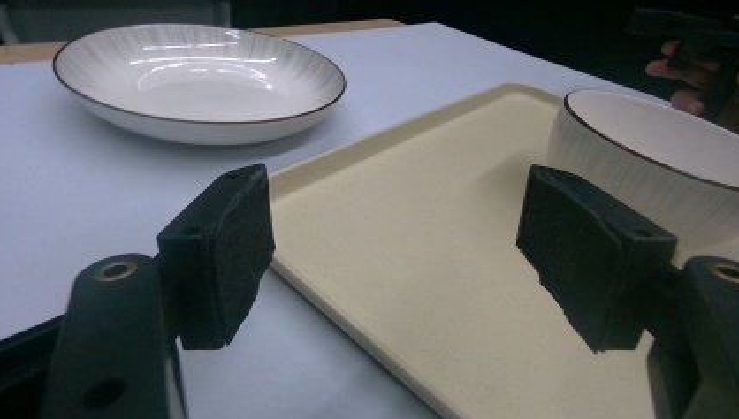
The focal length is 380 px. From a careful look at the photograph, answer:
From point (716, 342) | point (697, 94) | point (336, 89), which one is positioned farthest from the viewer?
point (697, 94)

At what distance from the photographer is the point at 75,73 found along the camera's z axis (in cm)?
23.2

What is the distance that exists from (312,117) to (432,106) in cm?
15.8

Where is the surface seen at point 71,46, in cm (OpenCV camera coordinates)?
(-19.2, -10.5, 24.5)

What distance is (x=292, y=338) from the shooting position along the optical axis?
0.141 m

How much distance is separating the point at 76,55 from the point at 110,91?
0.094ft

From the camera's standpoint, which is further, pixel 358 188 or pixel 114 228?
pixel 358 188

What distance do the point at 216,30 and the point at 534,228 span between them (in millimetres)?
319

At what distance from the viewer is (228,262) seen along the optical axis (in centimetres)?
7.7

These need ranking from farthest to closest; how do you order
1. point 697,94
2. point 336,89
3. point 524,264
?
1. point 697,94
2. point 336,89
3. point 524,264

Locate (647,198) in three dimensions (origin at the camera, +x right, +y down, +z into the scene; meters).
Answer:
(0.130, -0.005, 0.177)

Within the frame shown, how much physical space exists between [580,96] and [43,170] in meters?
0.304

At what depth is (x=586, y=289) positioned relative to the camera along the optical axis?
0.271 feet

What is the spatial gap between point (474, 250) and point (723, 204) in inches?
4.27

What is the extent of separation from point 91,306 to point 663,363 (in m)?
0.096

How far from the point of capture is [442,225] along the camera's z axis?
0.211m

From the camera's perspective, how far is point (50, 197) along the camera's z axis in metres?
0.176

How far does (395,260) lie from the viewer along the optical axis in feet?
0.595

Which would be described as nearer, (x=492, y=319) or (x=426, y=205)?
(x=492, y=319)

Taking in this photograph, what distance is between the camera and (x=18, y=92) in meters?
0.246

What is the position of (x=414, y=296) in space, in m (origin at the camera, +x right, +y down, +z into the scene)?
(0.020, 0.038, 0.166)

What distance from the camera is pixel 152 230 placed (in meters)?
0.171

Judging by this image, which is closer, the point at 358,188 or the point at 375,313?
the point at 375,313
